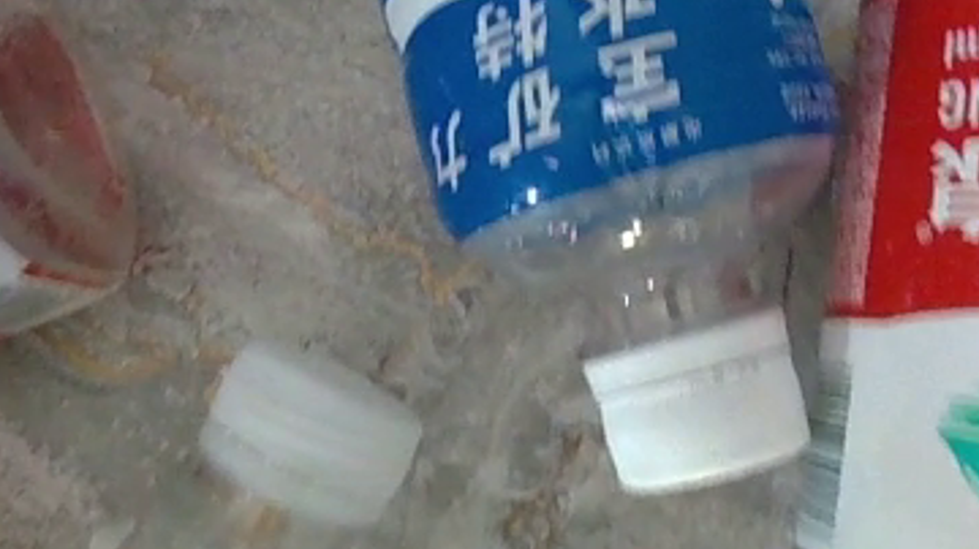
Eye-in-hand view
Question: Rejecting the object shown higher in the frame, which of the white cap @ [700, 409] or the bottle @ [621, 96] would be chosen? Return JSON.
Answer: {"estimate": "the white cap"}

Question: If this photo were rotated 90 degrees counterclockwise, would the white cap @ [700, 409] end up nearer the bottom or top? Return JSON.
Answer: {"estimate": "top"}

